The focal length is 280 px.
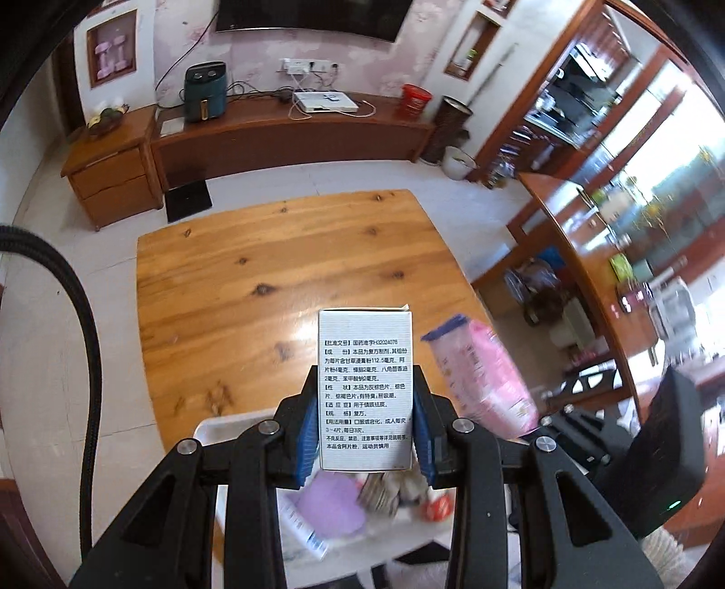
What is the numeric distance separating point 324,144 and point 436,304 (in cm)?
128.1

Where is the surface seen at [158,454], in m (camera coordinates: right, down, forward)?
(-0.738, 0.543, 0.682)

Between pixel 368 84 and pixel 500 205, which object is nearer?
pixel 368 84

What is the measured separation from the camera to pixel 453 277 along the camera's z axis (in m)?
0.556

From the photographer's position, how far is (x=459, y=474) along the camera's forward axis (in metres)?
0.061

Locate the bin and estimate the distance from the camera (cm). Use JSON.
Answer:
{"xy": [218, 431], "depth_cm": 28.1}

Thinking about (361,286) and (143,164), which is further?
(143,164)

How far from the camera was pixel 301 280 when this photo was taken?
0.450 meters

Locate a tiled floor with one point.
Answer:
[317, 190]

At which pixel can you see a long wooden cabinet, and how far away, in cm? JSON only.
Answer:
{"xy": [290, 141], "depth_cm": 124.1}

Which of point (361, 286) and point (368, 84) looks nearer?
point (361, 286)

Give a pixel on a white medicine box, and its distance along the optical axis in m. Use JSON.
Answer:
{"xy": [365, 385], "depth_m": 0.091}

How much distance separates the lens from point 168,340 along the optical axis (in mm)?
341

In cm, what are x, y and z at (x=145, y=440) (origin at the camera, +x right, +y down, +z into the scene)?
(-79.8, 49.8, 68.3)

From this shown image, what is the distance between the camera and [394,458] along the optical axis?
86mm

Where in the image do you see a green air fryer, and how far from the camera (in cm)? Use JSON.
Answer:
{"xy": [205, 91], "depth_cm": 78.7}

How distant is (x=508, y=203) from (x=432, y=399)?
2.363m

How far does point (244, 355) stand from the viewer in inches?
14.64

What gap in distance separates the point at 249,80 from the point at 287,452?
1682mm

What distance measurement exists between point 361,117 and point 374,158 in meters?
0.375

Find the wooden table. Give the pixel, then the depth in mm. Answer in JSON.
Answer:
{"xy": [272, 290], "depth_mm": 428}

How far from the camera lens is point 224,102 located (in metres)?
0.925

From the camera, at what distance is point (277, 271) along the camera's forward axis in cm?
44.5
